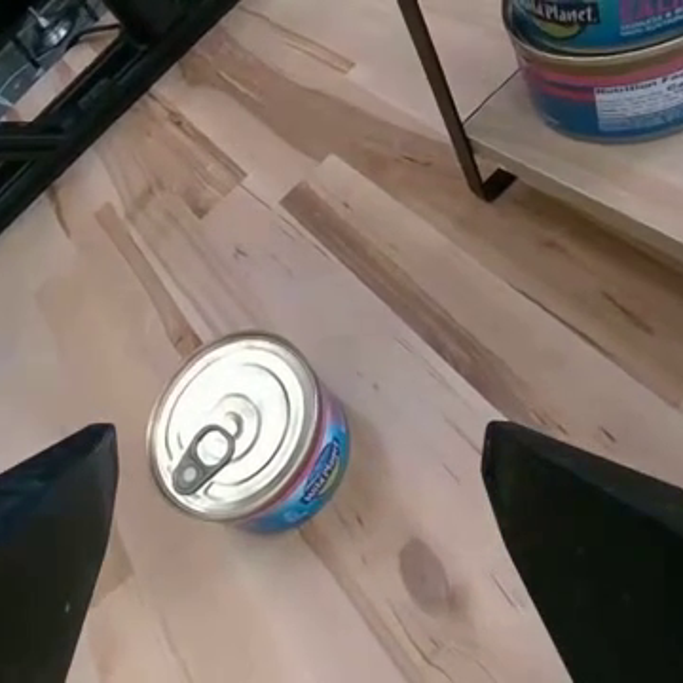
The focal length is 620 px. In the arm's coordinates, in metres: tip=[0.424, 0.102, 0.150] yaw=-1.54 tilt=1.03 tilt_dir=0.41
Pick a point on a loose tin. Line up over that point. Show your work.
Loose tin: pixel (243, 437)
Spot straight below the gripper: (512, 592)
Error right in the image: about -0.080 m
Error up in the image: about 0.059 m
Image right, in the arm's axes = (cos(yaw), sin(yaw)) = (cos(-1.54), sin(-1.54)) = (0.031, -1.000)
Image up, in the arm's axes = (-sin(yaw), cos(yaw)) = (1.000, 0.031)
Move = error right * image right + error up * image up = -0.080 * (0.031, -1.000) + 0.059 * (1.000, 0.031) = (0.057, 0.082) m
New position = tip + move = (0.424, 0.102) + (0.057, 0.082) = (0.481, 0.184) m
Distance to move = sqrt(0.057^2 + 0.082^2) = 0.100 m
Already lined up (within 0.02 m)? 0.100 >= 0.02, so no
